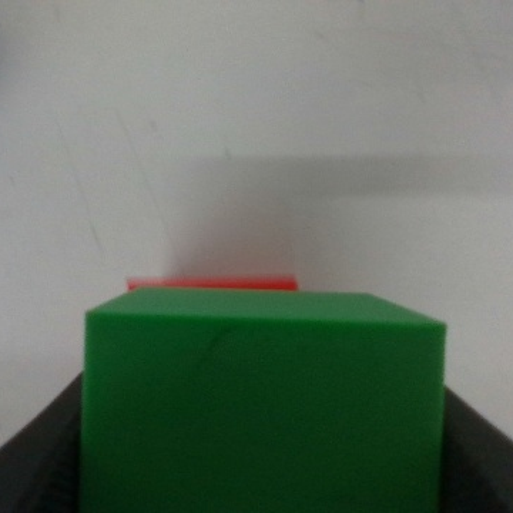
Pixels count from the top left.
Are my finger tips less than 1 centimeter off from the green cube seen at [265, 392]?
No.

